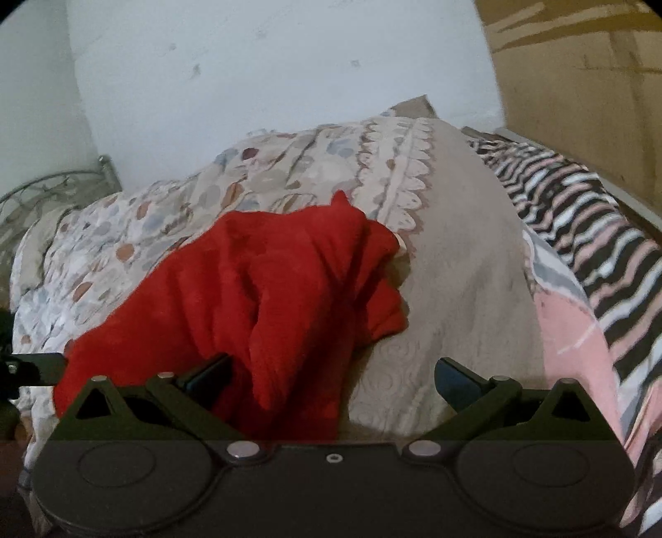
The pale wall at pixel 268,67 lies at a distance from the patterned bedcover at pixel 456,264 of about one hundred forty-three centimetres.
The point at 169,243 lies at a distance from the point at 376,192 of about forty centimetres.
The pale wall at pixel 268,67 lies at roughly one hundred seventeen centimetres from the camera.
